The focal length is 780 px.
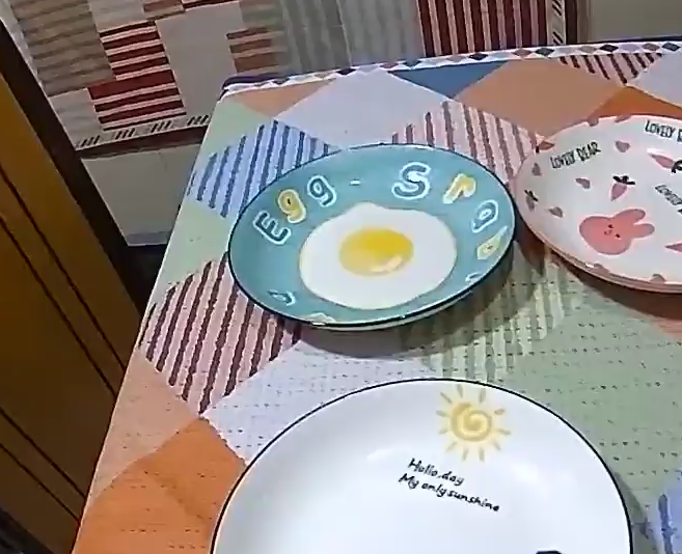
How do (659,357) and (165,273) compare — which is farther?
(165,273)

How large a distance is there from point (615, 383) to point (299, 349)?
0.668 feet

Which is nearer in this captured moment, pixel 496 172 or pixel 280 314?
pixel 280 314

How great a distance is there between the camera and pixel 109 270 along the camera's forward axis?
82.0cm

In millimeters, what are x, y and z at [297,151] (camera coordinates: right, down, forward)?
(-38, -113, 692)

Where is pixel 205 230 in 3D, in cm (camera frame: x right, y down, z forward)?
(-11.0, -3.9, 62.6)

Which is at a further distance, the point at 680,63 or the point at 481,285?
the point at 680,63

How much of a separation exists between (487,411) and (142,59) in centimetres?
135.9

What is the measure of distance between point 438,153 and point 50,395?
1.450ft

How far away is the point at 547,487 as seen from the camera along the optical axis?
1.243 ft

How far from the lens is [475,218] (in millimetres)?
553

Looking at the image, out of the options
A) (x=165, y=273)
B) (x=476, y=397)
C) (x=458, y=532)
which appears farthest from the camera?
(x=165, y=273)

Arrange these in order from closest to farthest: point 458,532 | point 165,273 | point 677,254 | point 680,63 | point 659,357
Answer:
point 458,532 < point 659,357 < point 677,254 < point 165,273 < point 680,63

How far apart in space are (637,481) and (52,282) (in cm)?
58.8

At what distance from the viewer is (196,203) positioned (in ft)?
2.159

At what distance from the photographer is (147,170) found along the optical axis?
1744mm

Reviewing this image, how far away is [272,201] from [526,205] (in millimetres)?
192

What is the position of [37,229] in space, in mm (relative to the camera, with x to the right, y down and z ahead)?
(-300, -53, 732)

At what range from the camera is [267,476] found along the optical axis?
1.300 ft

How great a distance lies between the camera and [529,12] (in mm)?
1446

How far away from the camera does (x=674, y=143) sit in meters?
0.573

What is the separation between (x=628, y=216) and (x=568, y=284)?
8.1 centimetres

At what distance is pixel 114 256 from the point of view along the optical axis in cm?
82.3
